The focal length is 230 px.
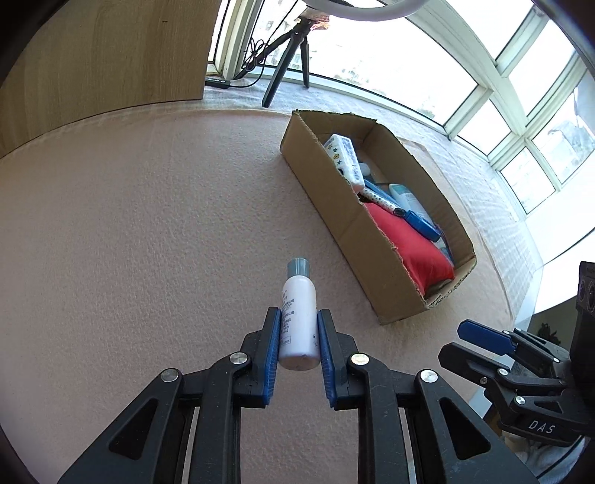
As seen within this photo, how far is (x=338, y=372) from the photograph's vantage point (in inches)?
2.92

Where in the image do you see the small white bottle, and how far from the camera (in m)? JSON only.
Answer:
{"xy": [299, 323], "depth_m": 0.104}

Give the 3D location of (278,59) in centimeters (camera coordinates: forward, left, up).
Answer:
(40.8, 5.0, 47.2)

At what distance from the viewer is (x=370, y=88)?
1.787 ft

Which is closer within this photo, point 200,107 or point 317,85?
point 200,107

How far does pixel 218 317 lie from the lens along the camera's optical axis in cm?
17.2

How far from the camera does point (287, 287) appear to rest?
0.128m

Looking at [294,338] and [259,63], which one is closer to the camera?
[294,338]

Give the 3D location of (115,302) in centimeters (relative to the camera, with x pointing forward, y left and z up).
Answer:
(14.3, 15.3, -4.0)

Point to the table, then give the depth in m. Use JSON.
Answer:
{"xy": [148, 223], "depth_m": 0.185}

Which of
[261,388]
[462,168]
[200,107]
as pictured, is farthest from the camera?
[462,168]

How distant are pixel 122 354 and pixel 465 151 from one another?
1.280 metres

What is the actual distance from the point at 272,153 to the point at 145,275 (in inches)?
8.46

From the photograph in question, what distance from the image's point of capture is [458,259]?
0.878 ft

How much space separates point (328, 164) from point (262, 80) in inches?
14.55

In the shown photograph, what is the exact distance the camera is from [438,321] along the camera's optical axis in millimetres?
249

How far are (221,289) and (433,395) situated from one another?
0.170 m

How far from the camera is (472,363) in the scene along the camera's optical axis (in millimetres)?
104

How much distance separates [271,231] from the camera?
226 mm

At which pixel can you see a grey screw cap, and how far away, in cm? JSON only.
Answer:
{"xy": [298, 266], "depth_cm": 14.2}
